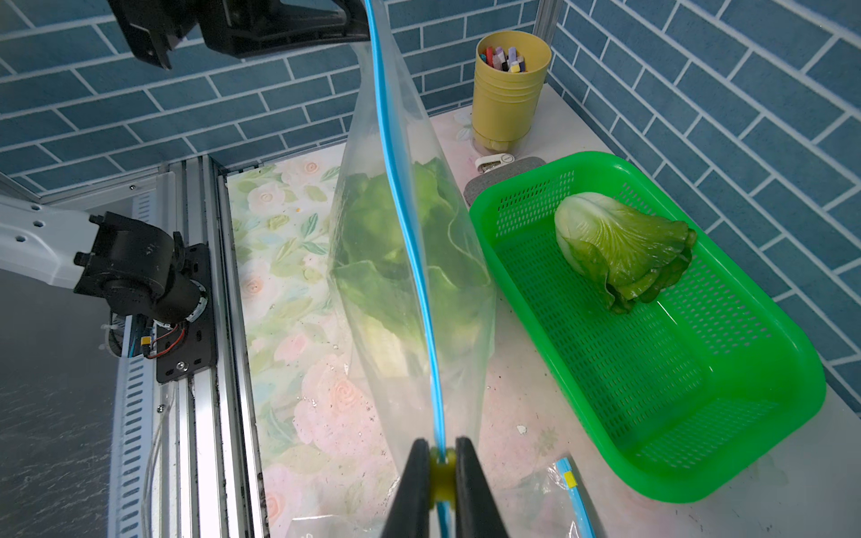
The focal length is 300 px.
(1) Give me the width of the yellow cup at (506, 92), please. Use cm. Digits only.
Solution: 10.7
